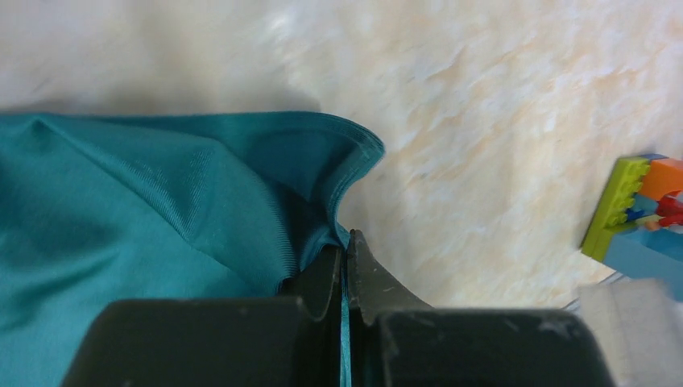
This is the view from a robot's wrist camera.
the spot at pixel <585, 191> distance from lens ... 298 mm
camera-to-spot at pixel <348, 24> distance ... 149 mm
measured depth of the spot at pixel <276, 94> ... 148 mm
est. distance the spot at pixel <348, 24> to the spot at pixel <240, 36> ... 46 mm
